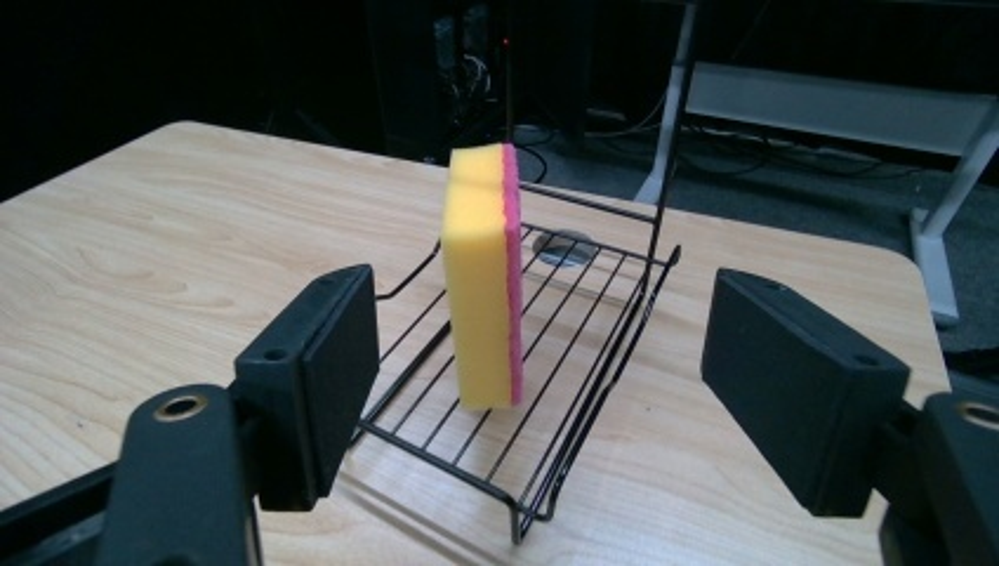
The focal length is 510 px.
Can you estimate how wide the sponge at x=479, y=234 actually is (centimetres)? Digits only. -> 2.9
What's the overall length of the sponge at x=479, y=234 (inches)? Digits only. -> 4.9
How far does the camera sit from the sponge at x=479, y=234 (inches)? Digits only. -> 7.5
